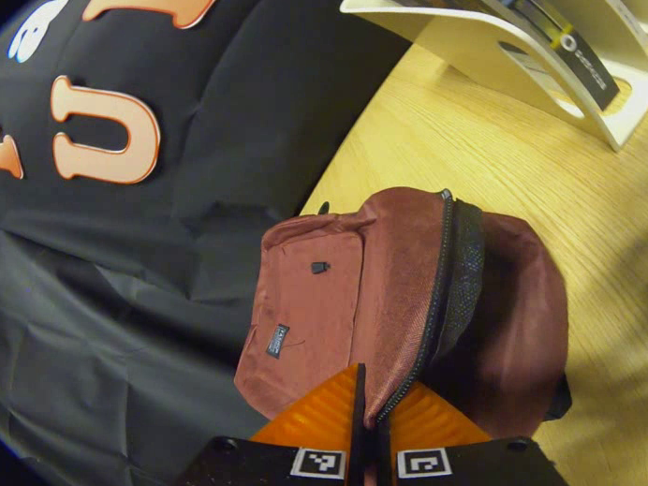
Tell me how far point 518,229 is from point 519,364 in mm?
96

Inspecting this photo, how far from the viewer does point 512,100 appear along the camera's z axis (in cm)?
22.5

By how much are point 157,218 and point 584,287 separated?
0.893 metres

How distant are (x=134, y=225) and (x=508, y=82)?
904 millimetres

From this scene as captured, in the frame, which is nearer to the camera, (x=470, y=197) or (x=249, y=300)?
(x=470, y=197)

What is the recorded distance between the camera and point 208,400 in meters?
0.625

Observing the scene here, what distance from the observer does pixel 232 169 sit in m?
0.654

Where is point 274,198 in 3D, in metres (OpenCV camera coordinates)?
(-0.128, -0.127, 0.753)

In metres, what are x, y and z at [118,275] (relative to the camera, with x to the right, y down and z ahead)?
(-0.614, 0.106, 0.732)

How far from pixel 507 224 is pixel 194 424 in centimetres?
84.7

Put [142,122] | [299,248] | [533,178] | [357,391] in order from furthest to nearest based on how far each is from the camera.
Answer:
[142,122], [299,248], [533,178], [357,391]

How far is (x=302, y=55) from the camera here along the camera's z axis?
467 millimetres

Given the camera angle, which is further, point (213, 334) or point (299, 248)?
point (213, 334)

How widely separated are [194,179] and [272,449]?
712mm

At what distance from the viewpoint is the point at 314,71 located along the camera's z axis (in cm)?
50.2

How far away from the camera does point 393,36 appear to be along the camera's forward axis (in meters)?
0.468

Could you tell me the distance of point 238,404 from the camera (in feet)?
2.078

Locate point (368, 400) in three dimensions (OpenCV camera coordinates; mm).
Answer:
(15, 68, 99)

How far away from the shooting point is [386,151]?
45.7 centimetres

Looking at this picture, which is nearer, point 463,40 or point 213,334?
point 463,40

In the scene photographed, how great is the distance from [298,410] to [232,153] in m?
0.630

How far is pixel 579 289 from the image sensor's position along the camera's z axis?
13.3 cm

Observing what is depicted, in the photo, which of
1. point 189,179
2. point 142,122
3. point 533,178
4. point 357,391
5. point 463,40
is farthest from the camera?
point 189,179
